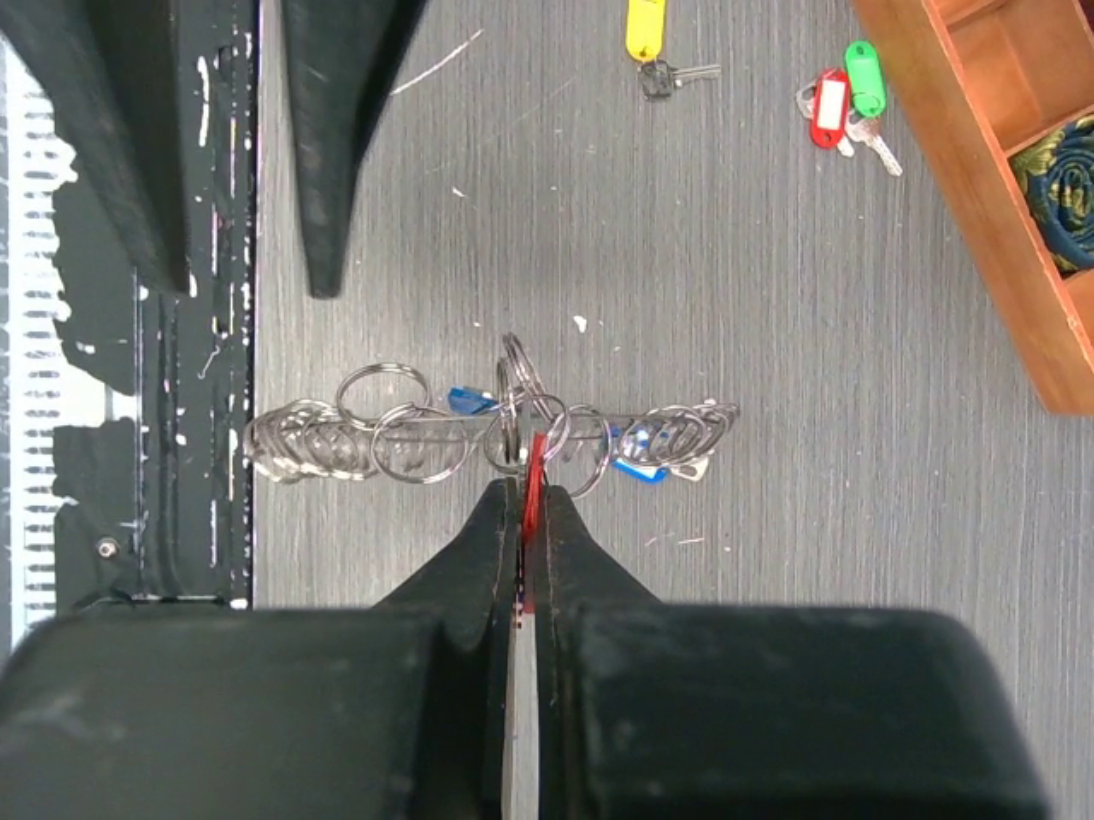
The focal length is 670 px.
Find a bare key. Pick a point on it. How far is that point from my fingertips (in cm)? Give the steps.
Where the fingertips would meet: at (528, 498), depth ~ 14.9 cm
Bare key: at (864, 128), depth ~ 42.9 cm
Ahead = object depth - fingertip depth = 42.9 - 14.9 = 28.0 cm
Right of the fingertips ~ 21.3 cm
Down from the fingertips ~ -20.4 cm
Total distance = sqrt(ahead**2 + right**2 + down**2) = sqrt(28.0**2 + 21.3**2 + (-20.4)**2) = 40.7 cm
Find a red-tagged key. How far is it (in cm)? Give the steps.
Pixel: (833, 89)
Opposite edges: (825, 147), (836, 71)
Size in pixels = sqrt((836 - 825)**2 + (147 - 71)**2) = 77 px
Actual size ~ 4.7 cm
Distance from the camera = focal length * actual size / size in pixels = 670 * 4.7 / 77 = 40.9 cm
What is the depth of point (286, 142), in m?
0.387
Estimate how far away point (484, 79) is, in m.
0.400
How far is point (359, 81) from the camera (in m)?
0.109
